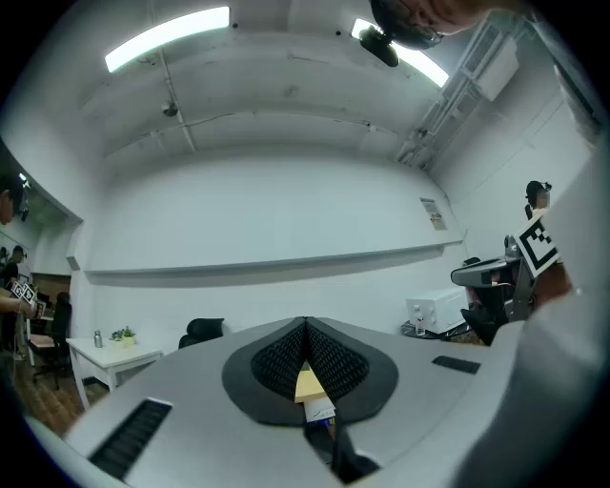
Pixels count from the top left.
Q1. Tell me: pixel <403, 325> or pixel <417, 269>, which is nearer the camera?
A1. pixel <403, 325>

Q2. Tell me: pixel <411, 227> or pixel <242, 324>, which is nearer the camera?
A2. pixel <242, 324>

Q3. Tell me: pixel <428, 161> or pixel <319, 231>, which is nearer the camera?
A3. pixel <319, 231>

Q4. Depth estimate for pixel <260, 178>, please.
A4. roughly 1.40 m

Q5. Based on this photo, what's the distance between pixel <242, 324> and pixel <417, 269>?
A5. roughly 1.95 m

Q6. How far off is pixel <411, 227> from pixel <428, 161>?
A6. roughly 1.88 m

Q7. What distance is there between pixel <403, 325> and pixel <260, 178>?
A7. roughly 2.04 m

